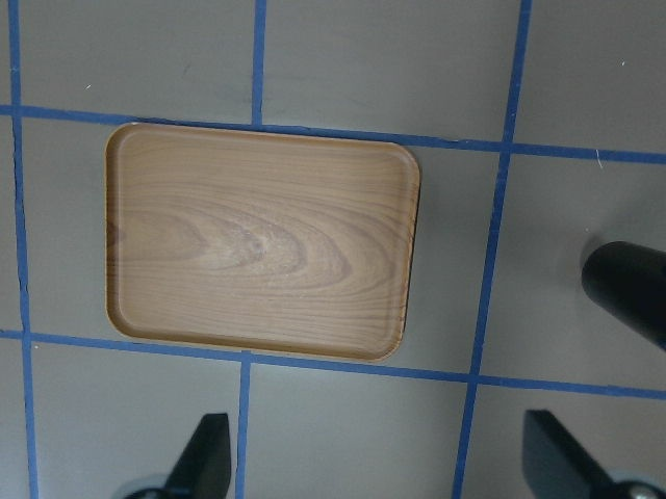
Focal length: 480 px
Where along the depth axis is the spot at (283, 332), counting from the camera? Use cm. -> 50.2 centimetres
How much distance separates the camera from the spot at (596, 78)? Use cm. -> 44.2 centimetres
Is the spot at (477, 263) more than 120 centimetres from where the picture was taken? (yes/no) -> no
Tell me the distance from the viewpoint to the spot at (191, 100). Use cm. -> 46.2 centimetres
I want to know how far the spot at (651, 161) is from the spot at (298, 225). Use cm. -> 34.3 centimetres
